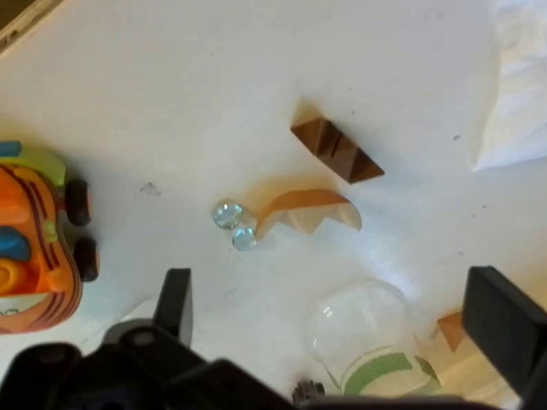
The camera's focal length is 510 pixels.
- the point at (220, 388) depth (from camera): 0.089 metres
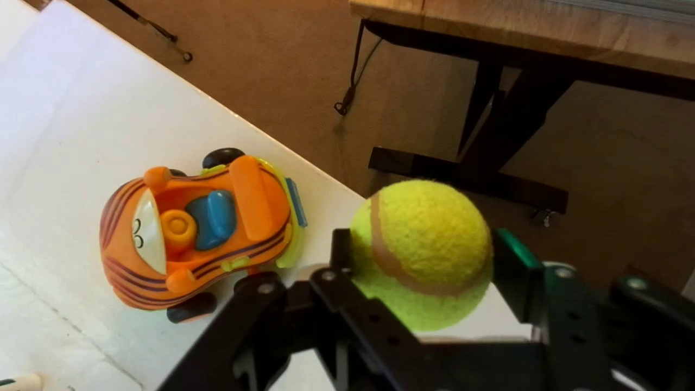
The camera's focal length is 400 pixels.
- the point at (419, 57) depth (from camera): 1.486 metres
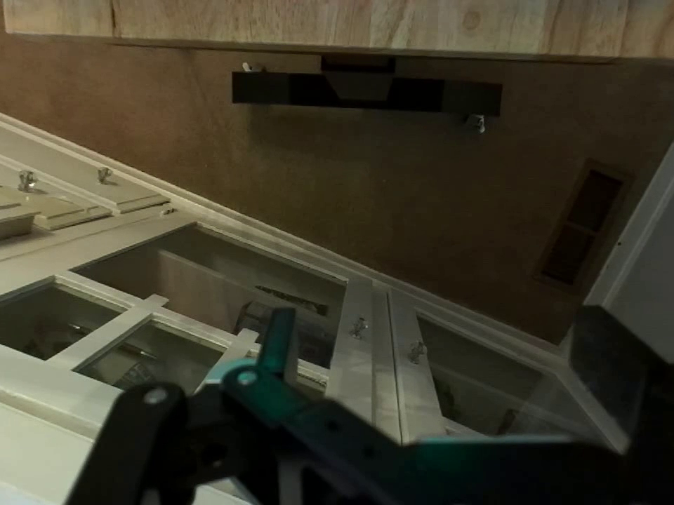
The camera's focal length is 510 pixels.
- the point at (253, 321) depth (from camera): 0.938 metres
